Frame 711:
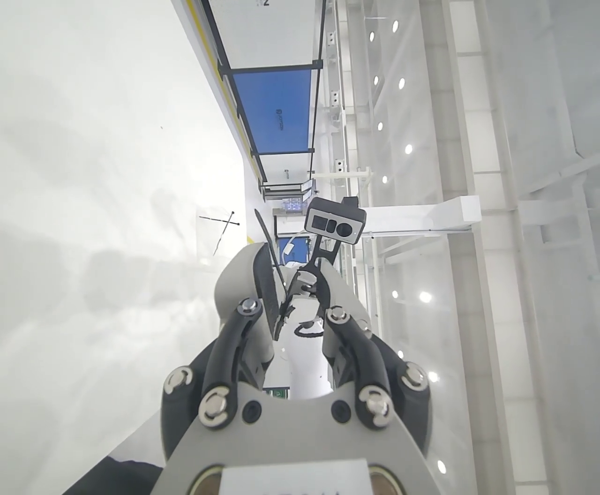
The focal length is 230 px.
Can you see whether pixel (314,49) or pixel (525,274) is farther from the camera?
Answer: pixel (525,274)
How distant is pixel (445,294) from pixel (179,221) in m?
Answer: 4.14
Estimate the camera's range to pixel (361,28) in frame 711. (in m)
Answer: 4.53
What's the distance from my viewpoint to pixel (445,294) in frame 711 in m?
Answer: 3.48
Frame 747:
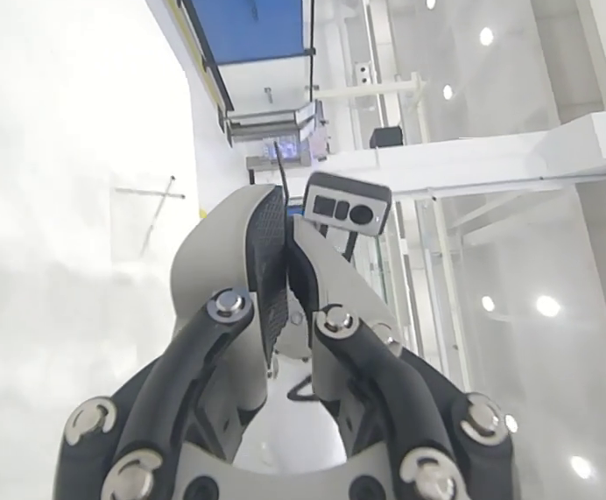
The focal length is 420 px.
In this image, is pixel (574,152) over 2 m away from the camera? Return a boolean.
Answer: True
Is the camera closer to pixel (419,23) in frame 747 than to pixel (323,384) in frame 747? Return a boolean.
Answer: False
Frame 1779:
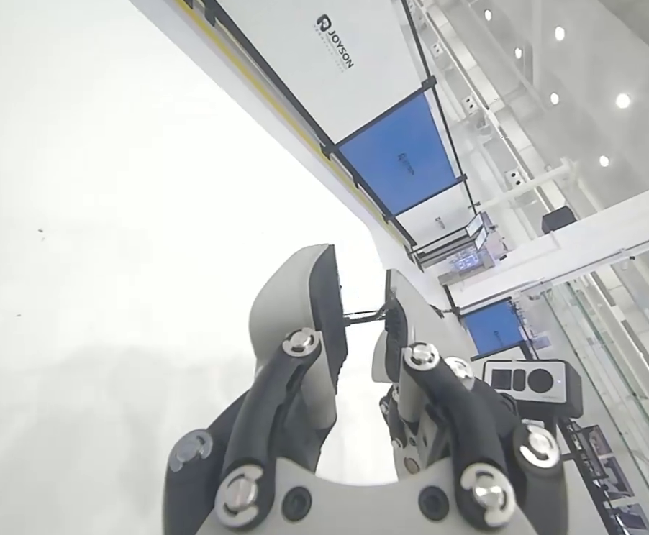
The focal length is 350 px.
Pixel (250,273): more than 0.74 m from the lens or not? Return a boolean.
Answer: False
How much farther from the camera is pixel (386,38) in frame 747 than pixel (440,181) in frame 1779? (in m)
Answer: 1.96
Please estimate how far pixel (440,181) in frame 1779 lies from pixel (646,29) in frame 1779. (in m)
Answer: 2.74
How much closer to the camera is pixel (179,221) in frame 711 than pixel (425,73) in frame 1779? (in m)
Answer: 1.91
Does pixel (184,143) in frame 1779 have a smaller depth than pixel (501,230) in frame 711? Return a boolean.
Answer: True
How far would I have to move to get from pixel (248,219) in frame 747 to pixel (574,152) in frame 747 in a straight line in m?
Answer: 3.98
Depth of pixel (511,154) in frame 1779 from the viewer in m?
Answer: 4.48
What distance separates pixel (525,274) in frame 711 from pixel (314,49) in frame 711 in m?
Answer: 3.63
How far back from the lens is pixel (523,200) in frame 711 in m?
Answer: 2.75
